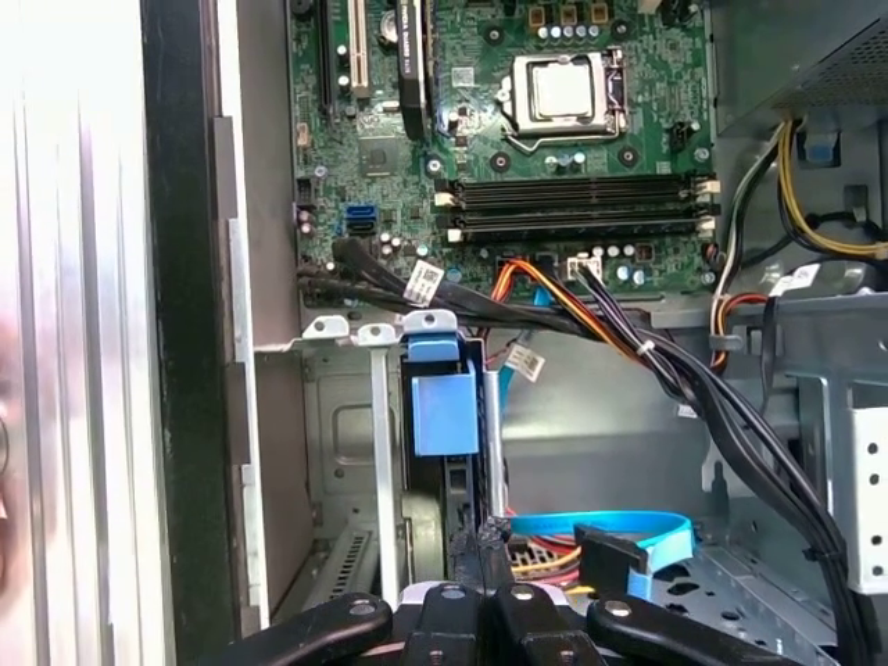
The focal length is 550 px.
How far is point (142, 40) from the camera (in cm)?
16.3
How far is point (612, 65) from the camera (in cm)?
31.8
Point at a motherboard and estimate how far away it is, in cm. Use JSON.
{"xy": [473, 135], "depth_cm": 32.1}
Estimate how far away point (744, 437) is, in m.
0.23
